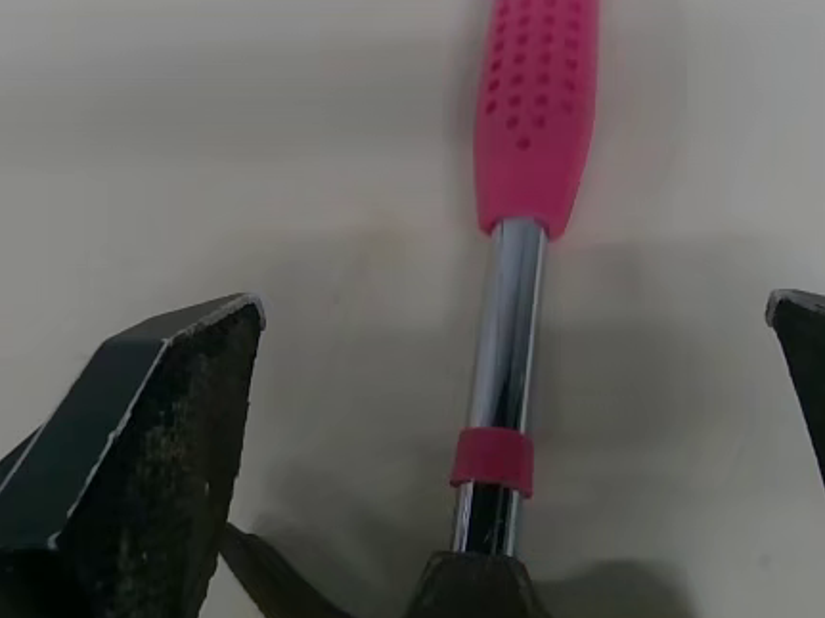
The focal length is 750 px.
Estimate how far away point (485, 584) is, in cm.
9.3
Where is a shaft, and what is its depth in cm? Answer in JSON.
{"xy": [487, 507], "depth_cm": 10.8}
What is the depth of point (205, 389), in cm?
8.0
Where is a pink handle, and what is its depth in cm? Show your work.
Pixel: (538, 81)
Edges: (493, 21), (595, 34)
Span in the image = √((595 − 493)² + (34 − 21)²) = 103 px
Physical span ≈ 2.0 cm
Distance from the camera = focal length × physical span ÷ span in the image = 750 × 2.0 ÷ 103 = 14.6 cm
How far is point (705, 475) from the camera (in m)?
0.112
